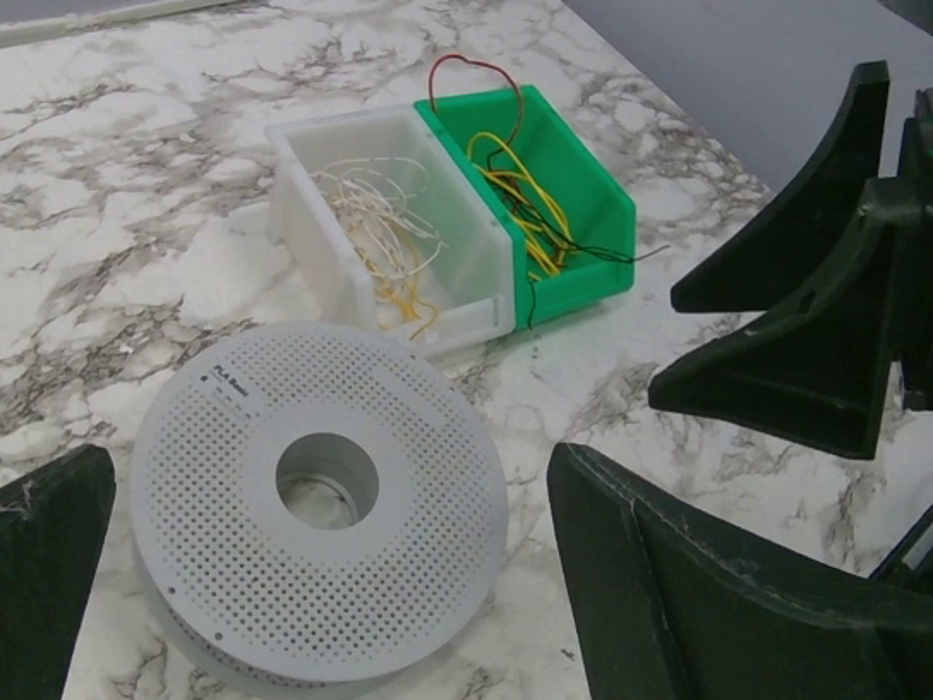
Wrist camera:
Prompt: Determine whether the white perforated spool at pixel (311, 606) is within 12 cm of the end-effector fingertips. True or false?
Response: false

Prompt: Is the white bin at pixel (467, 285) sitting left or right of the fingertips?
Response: right

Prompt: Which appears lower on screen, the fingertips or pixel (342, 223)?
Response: the fingertips

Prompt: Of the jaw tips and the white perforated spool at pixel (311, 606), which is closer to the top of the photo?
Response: the jaw tips

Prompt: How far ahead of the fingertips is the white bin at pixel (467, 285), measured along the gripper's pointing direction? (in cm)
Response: 29.8

